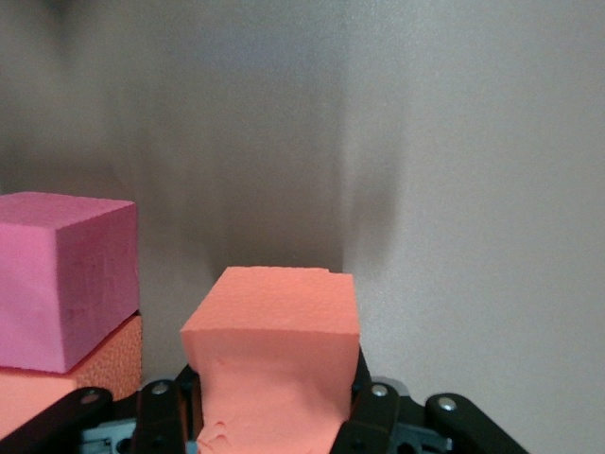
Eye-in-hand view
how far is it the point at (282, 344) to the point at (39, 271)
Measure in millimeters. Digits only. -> 95
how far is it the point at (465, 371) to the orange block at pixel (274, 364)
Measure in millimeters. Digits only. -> 139
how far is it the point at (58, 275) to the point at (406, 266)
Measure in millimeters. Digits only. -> 155
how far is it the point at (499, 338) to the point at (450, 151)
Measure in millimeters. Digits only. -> 105
